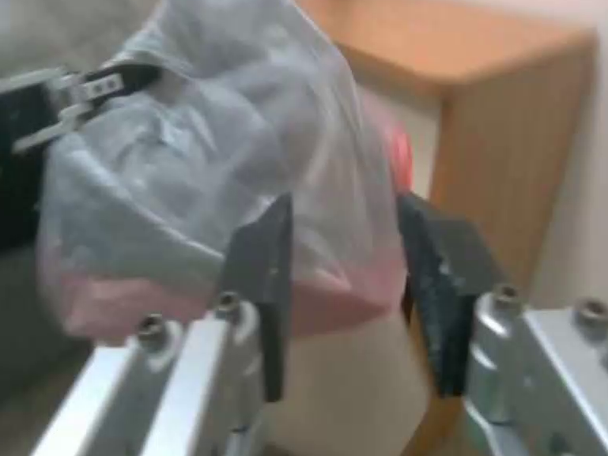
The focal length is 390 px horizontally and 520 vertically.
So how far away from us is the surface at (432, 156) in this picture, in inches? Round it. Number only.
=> 14
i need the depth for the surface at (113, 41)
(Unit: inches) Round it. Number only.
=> 20
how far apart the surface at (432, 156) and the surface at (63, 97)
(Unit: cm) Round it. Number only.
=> 29
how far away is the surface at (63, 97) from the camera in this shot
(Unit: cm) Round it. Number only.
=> 26
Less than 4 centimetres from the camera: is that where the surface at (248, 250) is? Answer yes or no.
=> No.
